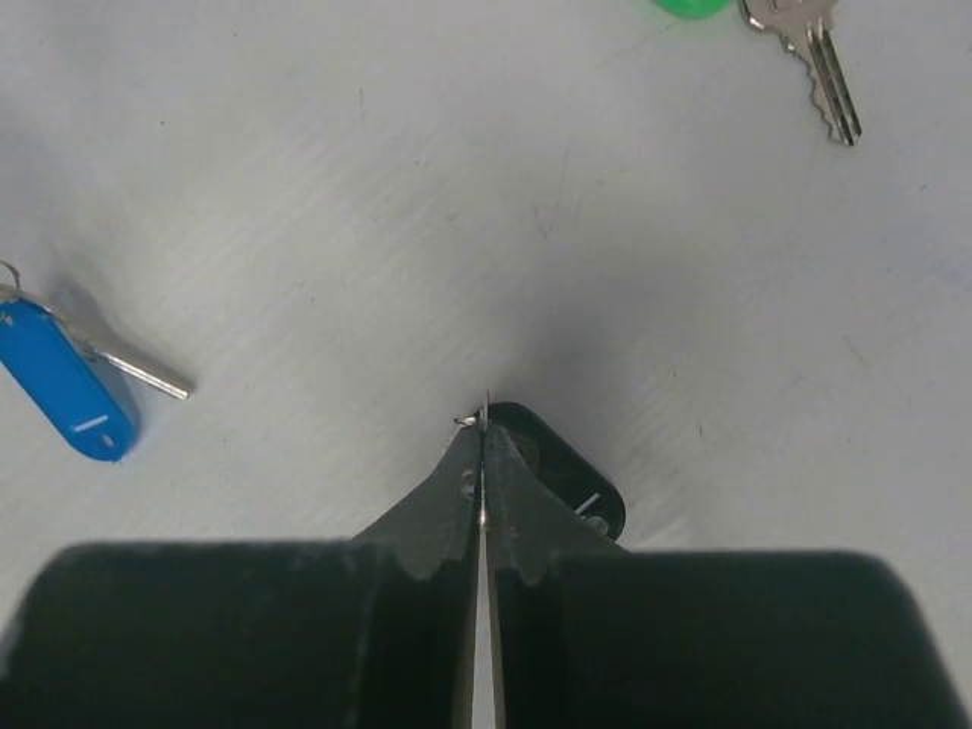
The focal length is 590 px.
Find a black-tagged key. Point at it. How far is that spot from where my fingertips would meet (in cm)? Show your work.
Where the fingertips would meet: pixel (482, 442), depth ≈ 14.9 cm
Black-tagged key: pixel (561, 476), depth ≈ 15.4 cm
Ahead = object depth − fingertip depth = 15.4 − 14.9 = 0.5 cm
Right of the fingertips ≈ 2.0 cm
Down from the fingertips ≈ 0.9 cm
Straight-line distance = √(ahead² + right² + down²) = √(0.5² + 2.0² + 0.9²) = 2.2 cm
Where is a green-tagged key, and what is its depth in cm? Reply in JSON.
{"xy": [813, 52], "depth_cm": 14.5}
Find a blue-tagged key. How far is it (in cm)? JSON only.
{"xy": [69, 381], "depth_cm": 15.1}
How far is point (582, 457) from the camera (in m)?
0.155
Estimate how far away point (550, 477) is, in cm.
15.4
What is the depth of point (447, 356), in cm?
15.8
